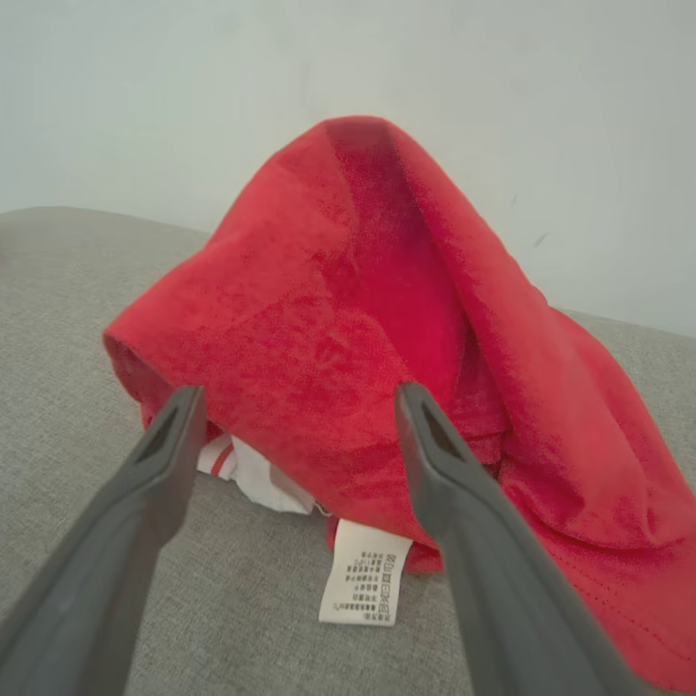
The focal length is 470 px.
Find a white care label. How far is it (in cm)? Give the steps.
Location: (363, 570)
Opposite edges: (356, 623), (375, 528)
Span in the image = sqrt((375 - 356)**2 + (623 - 528)**2) = 97 px
Actual span ~ 3.2 cm
Depth = focal length * actual span / span in the image = 470 * 3.2 / 97 = 15.5 cm
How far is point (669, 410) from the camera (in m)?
0.238
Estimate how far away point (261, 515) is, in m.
0.190
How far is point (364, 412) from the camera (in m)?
0.148
